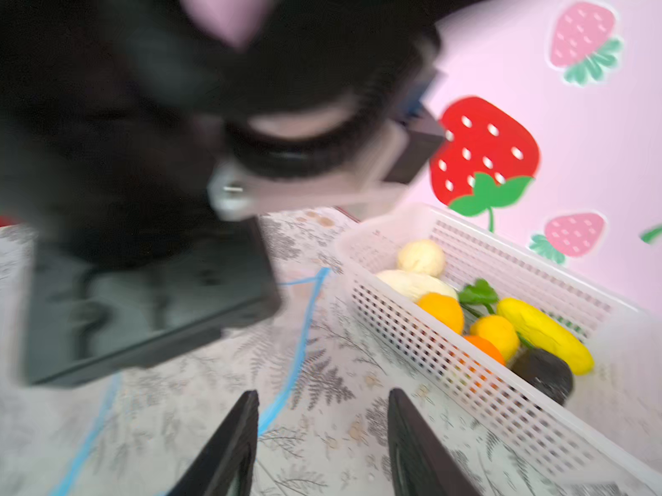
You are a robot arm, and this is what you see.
<question>If the yellow round fruit seen at (444, 309) slid a bit leftward in the camera's view, would the room between it and the gripper become smaller or larger?</question>
<answer>smaller</answer>
<question>When the white perforated basket seen at (587, 431) is dragged toward the photo's centre, which side of it leads, left or right?</question>
<answer>left</answer>
